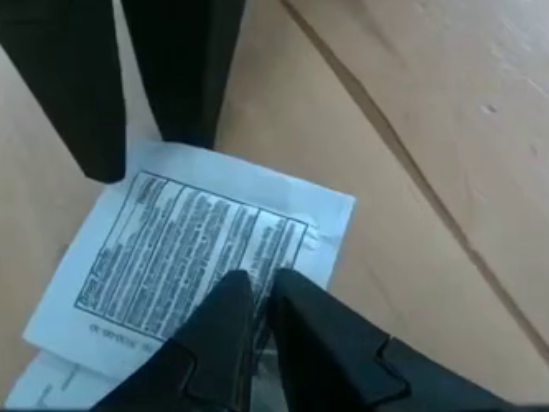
> distance from the point at 376,299 to the point at 32,271? Answer in cm. No need to be exact.
7
> Give the 3D distance separating the point at 70,103 and the point at 282,84. Answer in cm. No need to be exact.
5
> What is the distance between the camera and the point at 32,271? Answer in cm. No need to be exact.
11
> Give the depth of the point at 376,299 relative to the camera. Answer in cm. No need to be exact.
10
> Which of the point at 282,84 and the point at 70,103 is at the greater distance from the camera?
point at 282,84
> The point at 510,277: more than 7.4 cm from the lens or not? (Y/N)
Y
> Where along the depth axis is the point at 154,200, counting from the camera? Answer in cm. No need to be exact.
11
